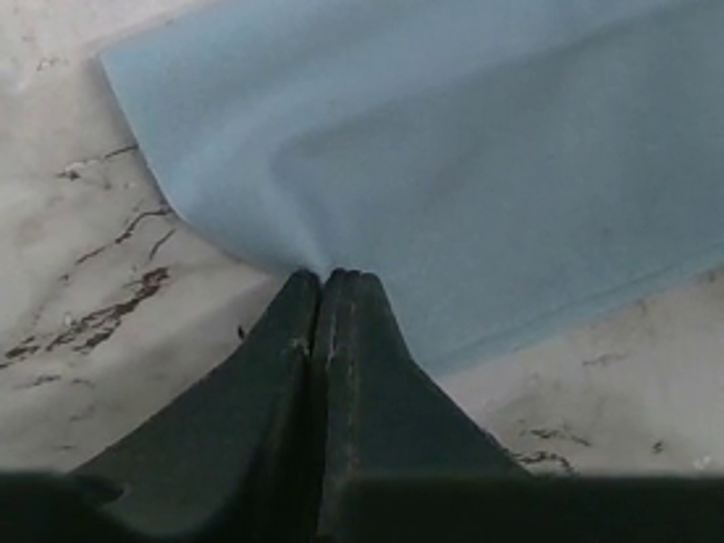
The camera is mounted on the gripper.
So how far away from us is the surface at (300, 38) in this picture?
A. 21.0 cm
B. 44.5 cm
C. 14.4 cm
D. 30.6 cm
C.
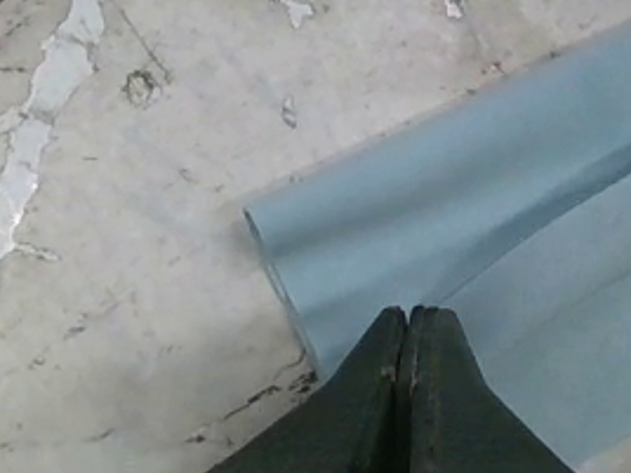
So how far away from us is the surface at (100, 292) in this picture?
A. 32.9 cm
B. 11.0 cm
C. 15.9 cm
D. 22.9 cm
C.
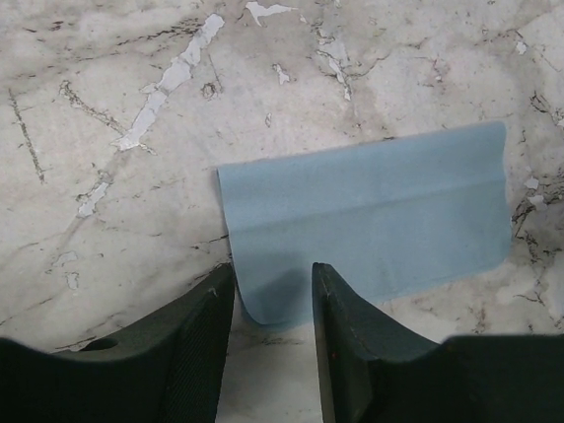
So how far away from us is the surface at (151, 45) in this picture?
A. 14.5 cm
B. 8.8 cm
A.
